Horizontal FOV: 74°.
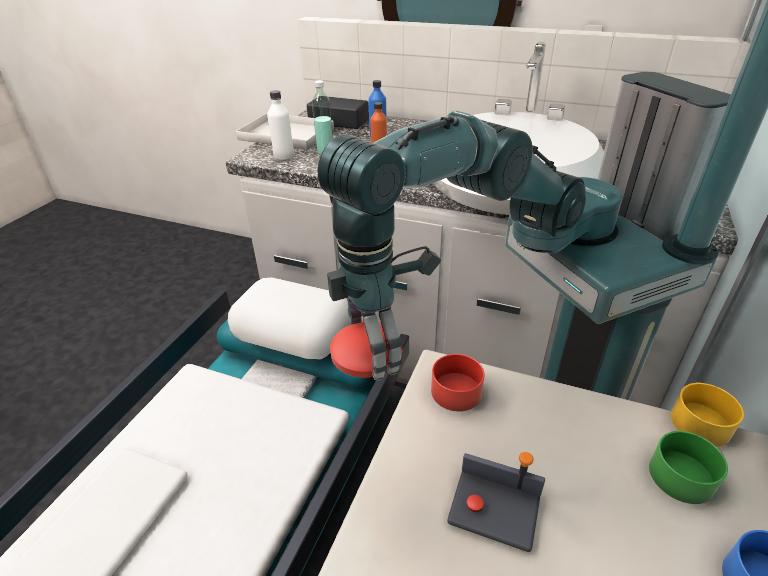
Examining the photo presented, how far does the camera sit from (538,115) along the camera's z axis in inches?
66.07

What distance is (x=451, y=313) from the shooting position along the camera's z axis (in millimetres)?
1760

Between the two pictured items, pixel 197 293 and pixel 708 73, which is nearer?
pixel 708 73

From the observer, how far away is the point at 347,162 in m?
0.47

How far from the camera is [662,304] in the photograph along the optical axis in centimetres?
106.1

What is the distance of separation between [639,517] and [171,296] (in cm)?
235.2

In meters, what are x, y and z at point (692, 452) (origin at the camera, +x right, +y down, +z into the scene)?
(0.528, 0.282, 0.875)

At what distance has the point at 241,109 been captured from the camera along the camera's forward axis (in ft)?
8.37

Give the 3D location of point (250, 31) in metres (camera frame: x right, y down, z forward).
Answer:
(-0.600, -1.154, 2.297)

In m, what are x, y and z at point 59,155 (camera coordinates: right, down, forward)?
(-2.066, -0.844, 3.252)

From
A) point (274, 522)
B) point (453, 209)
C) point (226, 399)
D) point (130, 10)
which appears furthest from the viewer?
point (130, 10)

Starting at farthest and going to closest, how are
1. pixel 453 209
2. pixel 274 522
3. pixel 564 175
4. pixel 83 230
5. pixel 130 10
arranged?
1. pixel 83 230
2. pixel 130 10
3. pixel 453 209
4. pixel 274 522
5. pixel 564 175

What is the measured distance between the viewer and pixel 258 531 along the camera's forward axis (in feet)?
3.66

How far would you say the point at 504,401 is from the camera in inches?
38.98

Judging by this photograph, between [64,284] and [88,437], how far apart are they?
5.506ft

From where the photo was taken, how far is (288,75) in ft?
7.72

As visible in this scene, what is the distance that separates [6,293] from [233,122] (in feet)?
4.84

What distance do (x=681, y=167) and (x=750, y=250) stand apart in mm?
404

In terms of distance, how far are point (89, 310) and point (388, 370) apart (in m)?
2.40

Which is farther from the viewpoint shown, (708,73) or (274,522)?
(708,73)

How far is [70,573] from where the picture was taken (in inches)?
40.42

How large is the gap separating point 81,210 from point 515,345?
3017 mm

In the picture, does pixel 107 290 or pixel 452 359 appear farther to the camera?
pixel 107 290
